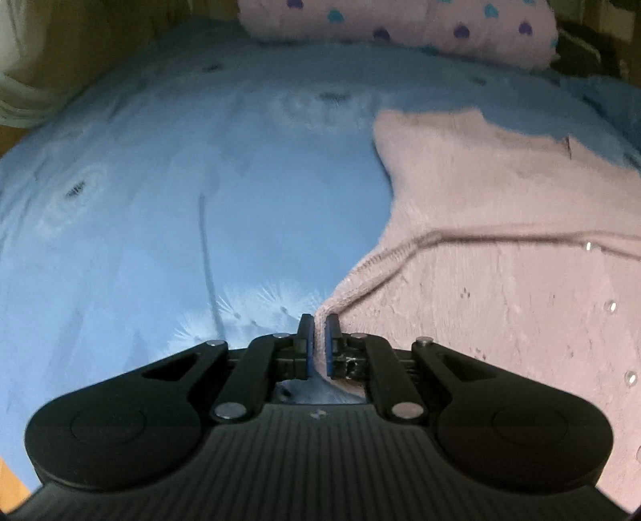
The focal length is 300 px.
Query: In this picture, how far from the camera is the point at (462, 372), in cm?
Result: It's roughly 8 centimeters from the lens.
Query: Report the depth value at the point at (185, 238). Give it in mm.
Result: Roughly 239 millimeters.
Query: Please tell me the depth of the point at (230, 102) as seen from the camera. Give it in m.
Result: Roughly 0.41 meters from the viewpoint.
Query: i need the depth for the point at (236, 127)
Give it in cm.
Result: The point at (236, 127) sits about 35 centimeters away.
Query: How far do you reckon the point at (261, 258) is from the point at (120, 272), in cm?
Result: ~13 centimeters
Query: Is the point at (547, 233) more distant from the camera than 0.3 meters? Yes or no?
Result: no
